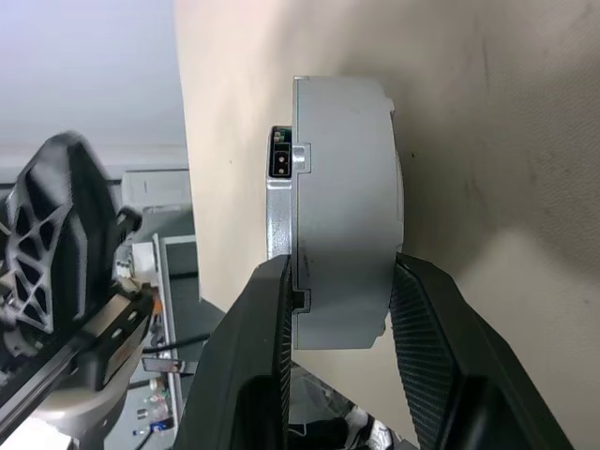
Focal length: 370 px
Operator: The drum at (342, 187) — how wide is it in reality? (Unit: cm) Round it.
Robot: Best guess: 3 cm.
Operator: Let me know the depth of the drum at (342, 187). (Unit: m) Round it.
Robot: Roughly 0.09 m from the viewpoint.
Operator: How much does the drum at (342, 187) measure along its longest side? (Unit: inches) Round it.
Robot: Around 3 in, longest side.
